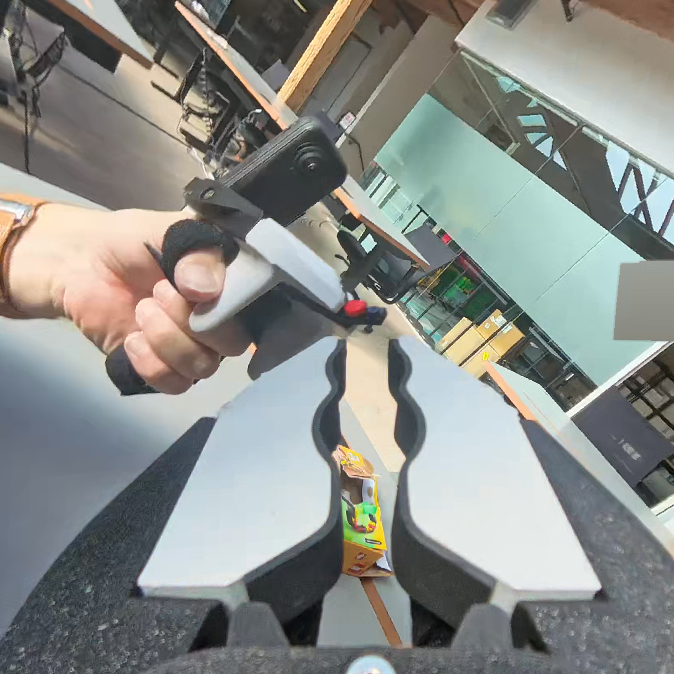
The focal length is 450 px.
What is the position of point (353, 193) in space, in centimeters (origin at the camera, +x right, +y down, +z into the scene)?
(12.9, -87.9, 291.9)

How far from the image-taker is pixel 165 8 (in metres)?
5.396

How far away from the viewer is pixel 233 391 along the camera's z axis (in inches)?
22.76

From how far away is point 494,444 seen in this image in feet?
0.276

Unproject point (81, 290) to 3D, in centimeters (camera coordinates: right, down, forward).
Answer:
(-13.0, -2.2, 24.5)

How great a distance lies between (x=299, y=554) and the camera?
0.213ft

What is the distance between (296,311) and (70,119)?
10.685 ft

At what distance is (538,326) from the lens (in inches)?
153.18

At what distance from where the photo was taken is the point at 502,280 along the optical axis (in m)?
4.222

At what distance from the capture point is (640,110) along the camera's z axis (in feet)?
12.194

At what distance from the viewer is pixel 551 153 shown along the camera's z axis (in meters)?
4.193

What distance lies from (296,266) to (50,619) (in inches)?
5.68

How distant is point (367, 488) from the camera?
0.550 meters

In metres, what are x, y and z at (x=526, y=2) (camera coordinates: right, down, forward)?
(1.923, -3.286, 4.639)
